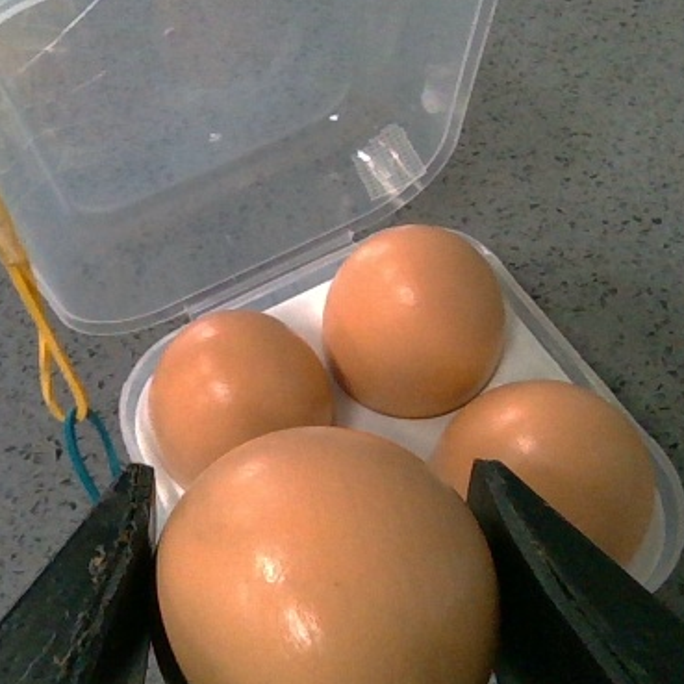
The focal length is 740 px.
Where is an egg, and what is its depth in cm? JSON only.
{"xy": [327, 581], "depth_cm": 7.5}
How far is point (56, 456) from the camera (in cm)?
21.0
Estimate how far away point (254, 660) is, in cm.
7.5
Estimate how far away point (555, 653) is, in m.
0.073
